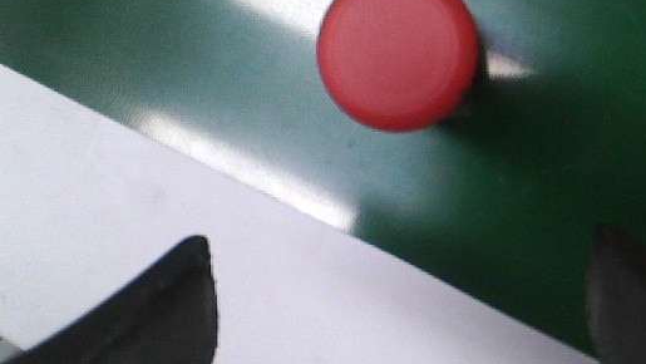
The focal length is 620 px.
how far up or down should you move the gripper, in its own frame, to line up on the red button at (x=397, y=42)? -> up by 4.2 cm
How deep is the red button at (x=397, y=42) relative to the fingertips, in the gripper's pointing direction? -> 1.6 cm
